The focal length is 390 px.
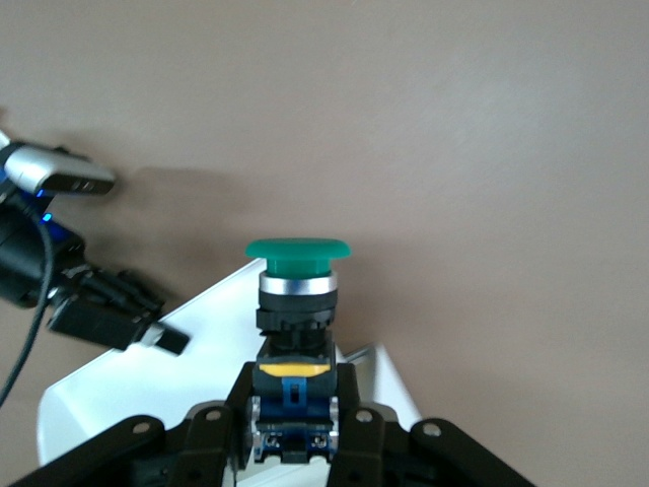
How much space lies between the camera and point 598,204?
1.192 feet

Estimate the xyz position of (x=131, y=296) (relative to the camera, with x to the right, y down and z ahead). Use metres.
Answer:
(-0.193, 0.051, 0.385)

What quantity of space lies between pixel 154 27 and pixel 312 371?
40.5 centimetres

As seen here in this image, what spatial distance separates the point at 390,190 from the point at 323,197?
0.067m

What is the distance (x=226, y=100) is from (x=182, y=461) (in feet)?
1.196

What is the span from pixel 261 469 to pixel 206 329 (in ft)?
0.531

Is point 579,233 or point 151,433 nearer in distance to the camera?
point 151,433

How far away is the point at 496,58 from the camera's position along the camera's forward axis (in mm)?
354

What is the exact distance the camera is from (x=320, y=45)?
0.372 meters

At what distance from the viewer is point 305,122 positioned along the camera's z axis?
0.386m

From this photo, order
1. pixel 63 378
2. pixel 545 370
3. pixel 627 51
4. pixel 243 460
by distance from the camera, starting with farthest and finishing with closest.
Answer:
pixel 63 378
pixel 545 370
pixel 627 51
pixel 243 460

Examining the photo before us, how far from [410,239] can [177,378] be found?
299 mm

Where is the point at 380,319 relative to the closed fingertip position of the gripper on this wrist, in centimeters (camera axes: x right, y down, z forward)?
(6.7, 1.7, 24.6)

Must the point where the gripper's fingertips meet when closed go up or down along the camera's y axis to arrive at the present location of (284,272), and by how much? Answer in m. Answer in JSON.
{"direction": "up", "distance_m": 0.050}

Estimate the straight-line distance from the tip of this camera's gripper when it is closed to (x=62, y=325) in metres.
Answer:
0.265

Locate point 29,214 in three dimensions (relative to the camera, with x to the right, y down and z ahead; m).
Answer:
(-0.247, -0.025, 0.323)

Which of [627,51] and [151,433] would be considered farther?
[627,51]

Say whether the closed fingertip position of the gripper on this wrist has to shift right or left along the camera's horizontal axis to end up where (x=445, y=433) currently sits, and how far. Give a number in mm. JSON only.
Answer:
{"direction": "right", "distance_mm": 43}

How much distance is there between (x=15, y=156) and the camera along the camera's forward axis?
1.002 ft

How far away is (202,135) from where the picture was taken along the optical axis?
40.2cm

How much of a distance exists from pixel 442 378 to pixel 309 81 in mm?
332

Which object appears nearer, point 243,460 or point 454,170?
point 243,460

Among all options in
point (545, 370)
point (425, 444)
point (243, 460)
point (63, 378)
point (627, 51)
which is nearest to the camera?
point (425, 444)

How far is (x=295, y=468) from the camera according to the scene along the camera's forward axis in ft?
1.359

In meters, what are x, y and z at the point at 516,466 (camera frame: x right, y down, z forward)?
(0.204, 0.238, 0.418)

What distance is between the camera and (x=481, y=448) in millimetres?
102

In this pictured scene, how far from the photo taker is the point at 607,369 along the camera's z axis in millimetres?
388
